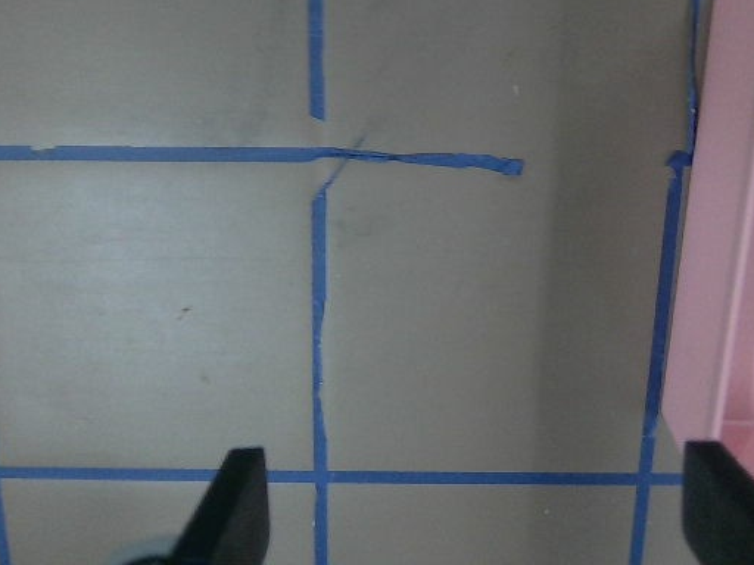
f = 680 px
how much further forward from the fingertips to the bin @ (x=712, y=227)
Around 25.6 cm
need to line the fingers up with the bin @ (x=712, y=227), which way, left or right?
Right
